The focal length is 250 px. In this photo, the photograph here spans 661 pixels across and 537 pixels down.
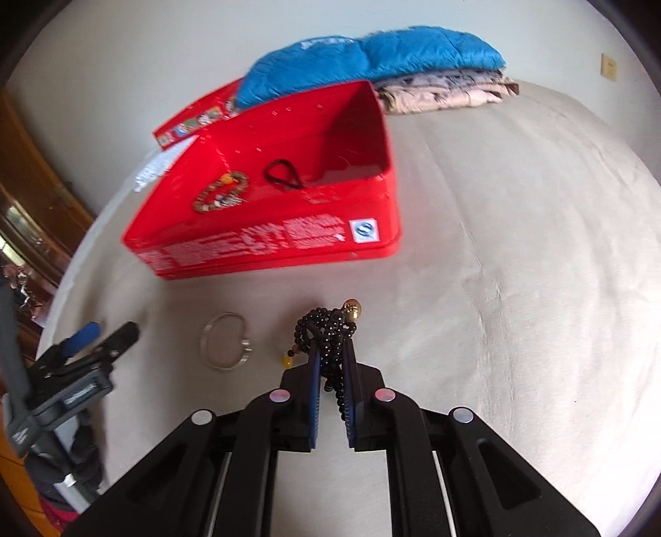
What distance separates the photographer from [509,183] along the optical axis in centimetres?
18.3

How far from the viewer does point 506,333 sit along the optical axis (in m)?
0.124

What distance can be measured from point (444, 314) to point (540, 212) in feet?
0.457

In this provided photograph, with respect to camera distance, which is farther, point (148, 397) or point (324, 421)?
point (148, 397)

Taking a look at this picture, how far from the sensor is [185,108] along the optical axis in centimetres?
53.2

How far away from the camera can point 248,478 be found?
0.042 meters

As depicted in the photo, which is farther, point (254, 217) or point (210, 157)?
point (210, 157)

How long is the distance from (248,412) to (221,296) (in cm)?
14.8

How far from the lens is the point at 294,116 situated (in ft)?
0.947

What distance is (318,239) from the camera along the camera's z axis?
0.165 metres

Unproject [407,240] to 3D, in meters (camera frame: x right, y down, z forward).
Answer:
(0.056, -0.030, 0.178)

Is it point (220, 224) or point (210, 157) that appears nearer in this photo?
point (220, 224)

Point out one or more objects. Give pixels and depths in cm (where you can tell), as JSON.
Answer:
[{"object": "black bead necklace", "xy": [326, 328]}, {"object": "open red tin", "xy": [265, 244], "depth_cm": 17.2}, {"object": "silver bangle", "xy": [225, 347]}, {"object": "brown bead bracelet", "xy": [220, 196]}, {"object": "black cord", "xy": [282, 175]}, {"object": "folded blue jacket", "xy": [371, 62]}]

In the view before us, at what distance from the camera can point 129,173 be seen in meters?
0.794

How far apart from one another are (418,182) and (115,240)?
0.510 meters

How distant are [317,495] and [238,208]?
17.6 cm

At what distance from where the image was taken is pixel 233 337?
173mm

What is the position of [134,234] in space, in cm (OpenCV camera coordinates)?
(-19.8, -4.7, 19.8)
